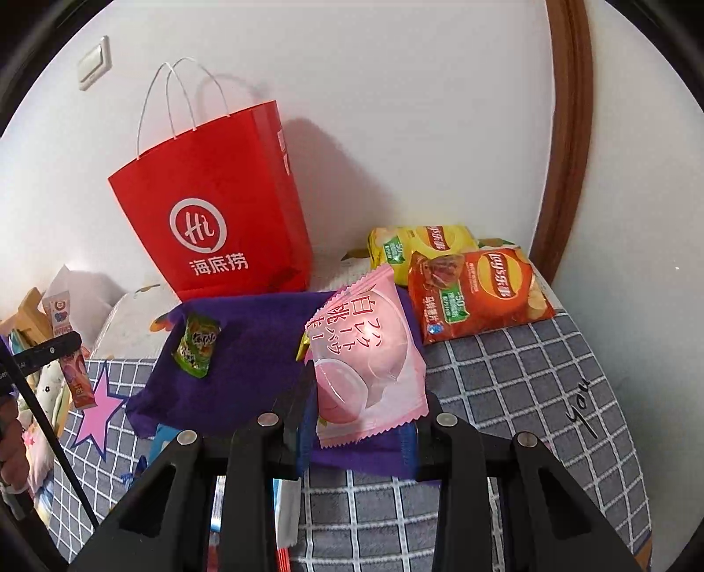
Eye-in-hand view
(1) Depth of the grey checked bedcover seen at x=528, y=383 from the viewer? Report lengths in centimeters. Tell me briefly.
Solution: The depth of the grey checked bedcover seen at x=528, y=383 is 25.9 cm.
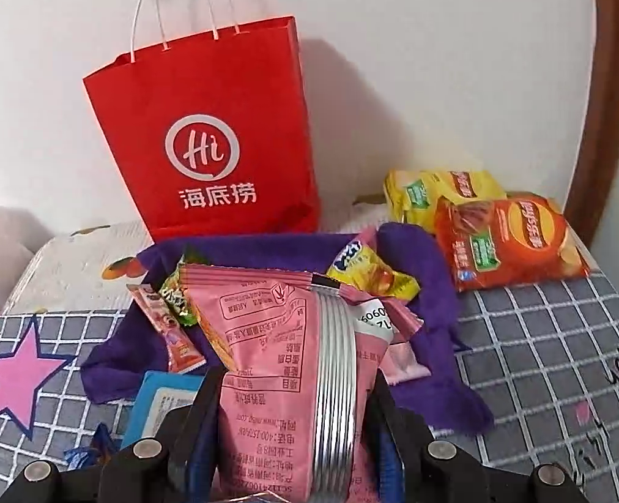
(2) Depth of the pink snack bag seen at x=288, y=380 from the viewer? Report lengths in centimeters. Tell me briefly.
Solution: The depth of the pink snack bag seen at x=288, y=380 is 8.6 cm.
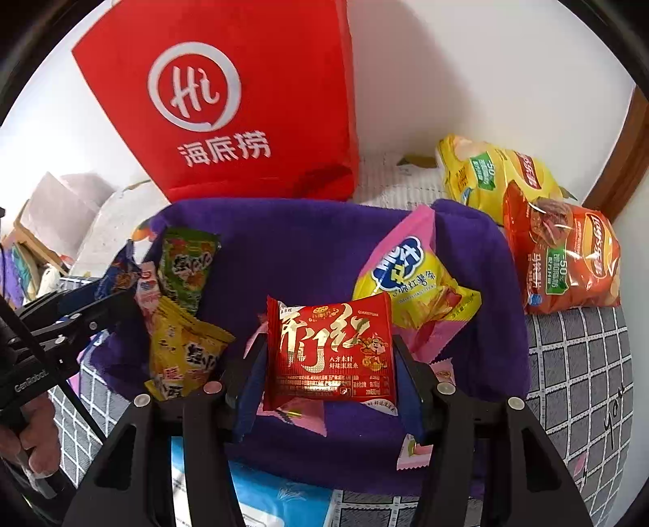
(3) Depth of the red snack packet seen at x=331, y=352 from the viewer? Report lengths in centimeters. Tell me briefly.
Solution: The depth of the red snack packet seen at x=331, y=352 is 9.8 cm.
